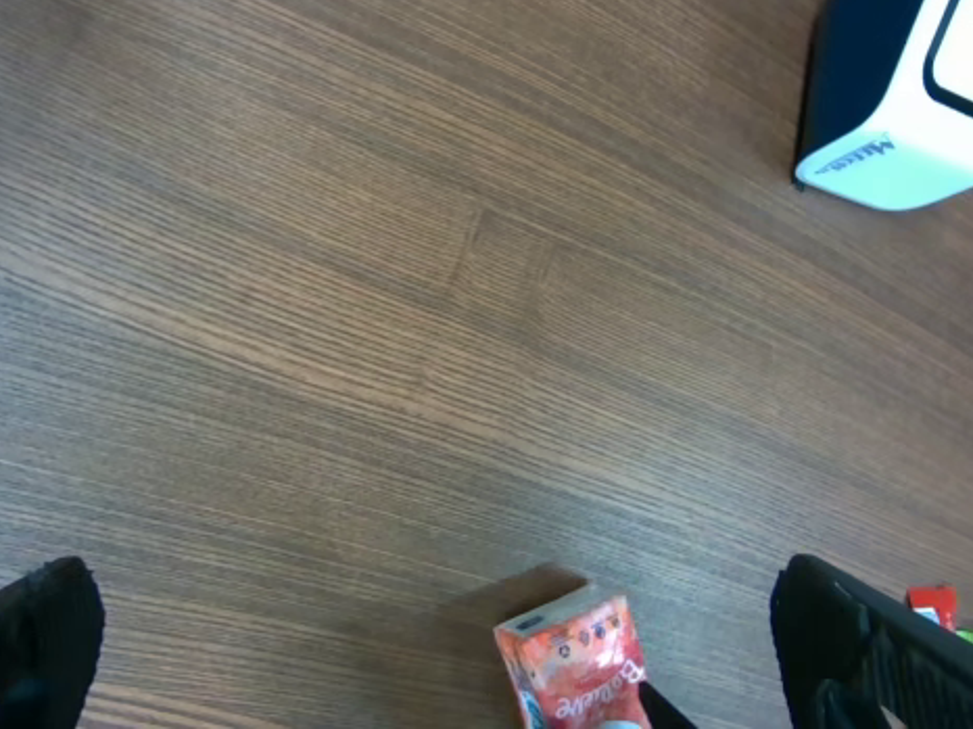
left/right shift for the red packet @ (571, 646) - 5.1 centimeters to the right.
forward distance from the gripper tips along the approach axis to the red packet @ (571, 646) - 11.5 centimeters.
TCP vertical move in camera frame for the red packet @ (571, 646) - Down.
